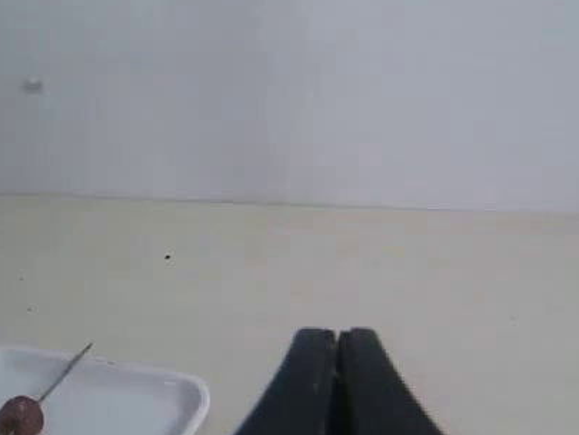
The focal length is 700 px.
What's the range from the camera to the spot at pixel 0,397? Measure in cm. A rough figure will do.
Approximately 50 cm

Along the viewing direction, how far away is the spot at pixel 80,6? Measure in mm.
Approximately 666 mm

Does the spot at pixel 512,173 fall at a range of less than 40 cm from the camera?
Nope

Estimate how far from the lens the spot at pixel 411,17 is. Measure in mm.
Approximately 602 mm

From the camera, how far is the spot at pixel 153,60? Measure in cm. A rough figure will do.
Approximately 68 cm

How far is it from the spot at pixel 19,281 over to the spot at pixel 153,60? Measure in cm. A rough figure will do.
Approximately 23 cm

